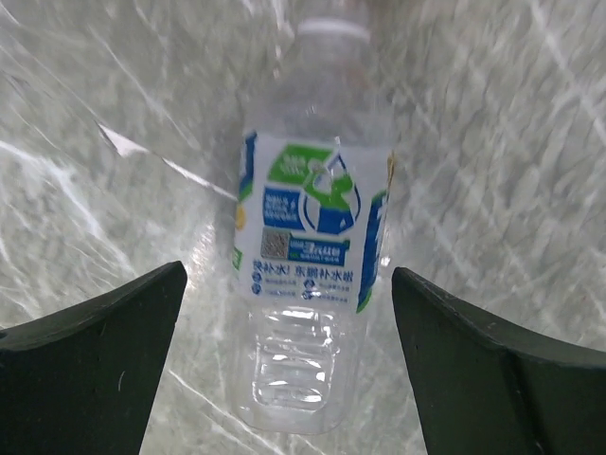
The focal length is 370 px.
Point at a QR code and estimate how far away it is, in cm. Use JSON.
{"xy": [275, 245], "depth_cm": 15.3}
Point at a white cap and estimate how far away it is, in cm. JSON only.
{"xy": [325, 16], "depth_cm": 18.6}
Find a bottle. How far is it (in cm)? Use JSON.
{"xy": [316, 163], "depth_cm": 14.2}
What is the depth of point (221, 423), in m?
0.248
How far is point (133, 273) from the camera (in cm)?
21.9
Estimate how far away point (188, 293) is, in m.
0.223
